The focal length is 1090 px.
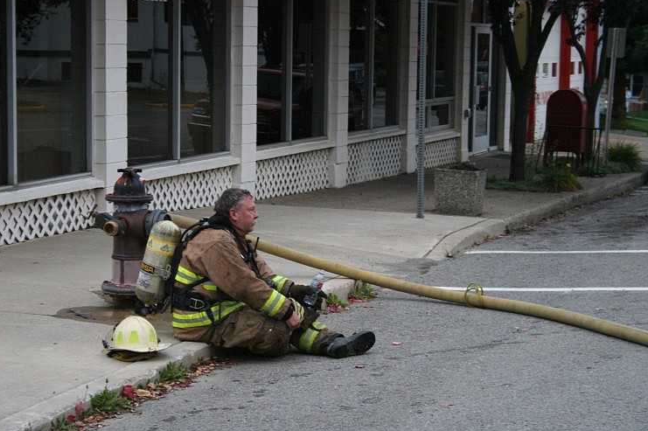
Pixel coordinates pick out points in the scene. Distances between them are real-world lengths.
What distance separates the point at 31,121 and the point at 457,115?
12114 millimetres

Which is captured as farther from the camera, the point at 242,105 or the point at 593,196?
the point at 593,196

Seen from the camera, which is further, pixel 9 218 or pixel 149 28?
pixel 149 28

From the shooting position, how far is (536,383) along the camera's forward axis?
6.81 metres

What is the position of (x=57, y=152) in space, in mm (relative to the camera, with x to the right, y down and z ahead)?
(-2800, -661, 11451)

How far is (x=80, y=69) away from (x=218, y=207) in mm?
4883

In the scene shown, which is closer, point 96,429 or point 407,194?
point 96,429

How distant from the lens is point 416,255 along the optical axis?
1141cm

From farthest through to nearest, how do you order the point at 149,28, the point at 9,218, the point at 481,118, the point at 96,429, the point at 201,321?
the point at 481,118, the point at 149,28, the point at 9,218, the point at 201,321, the point at 96,429

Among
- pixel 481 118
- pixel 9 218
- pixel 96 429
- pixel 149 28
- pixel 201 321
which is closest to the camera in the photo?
pixel 96 429

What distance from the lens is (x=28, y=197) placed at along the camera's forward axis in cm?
1069

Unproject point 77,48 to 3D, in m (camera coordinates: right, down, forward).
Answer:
(-2.61, -1.77, 11.56)

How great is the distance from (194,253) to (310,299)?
2.78ft

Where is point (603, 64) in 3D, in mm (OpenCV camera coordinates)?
(5688, -3075, 22168)

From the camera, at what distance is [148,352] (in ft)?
22.7

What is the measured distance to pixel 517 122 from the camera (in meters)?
18.0

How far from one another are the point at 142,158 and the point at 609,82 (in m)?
11.8

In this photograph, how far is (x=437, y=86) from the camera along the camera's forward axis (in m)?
21.1

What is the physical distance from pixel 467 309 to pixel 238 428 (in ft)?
11.6

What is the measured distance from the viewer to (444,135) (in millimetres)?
21123

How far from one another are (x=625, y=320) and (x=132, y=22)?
6.70 metres

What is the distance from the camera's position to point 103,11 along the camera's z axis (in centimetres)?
1157

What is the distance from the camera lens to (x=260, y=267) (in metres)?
7.68
